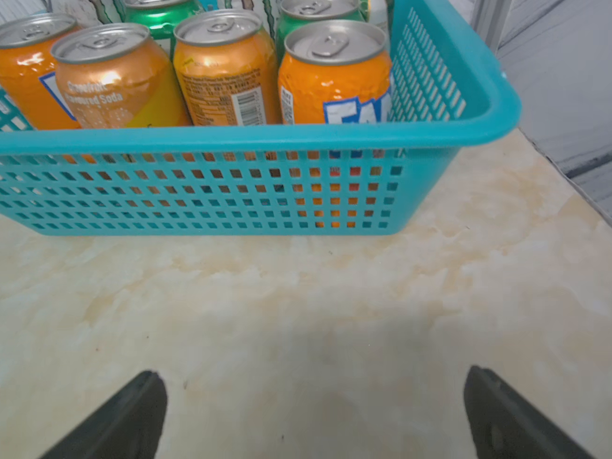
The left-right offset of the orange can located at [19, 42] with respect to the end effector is 188 millimetres left.
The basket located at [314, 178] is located 97 millimetres from the end effector's fingertips.
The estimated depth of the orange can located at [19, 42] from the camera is 198 millimetres.
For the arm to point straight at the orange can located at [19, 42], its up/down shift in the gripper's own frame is 78 millimetres up.
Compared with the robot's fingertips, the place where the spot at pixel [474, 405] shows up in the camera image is lower.
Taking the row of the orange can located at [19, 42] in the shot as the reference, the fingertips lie below it.
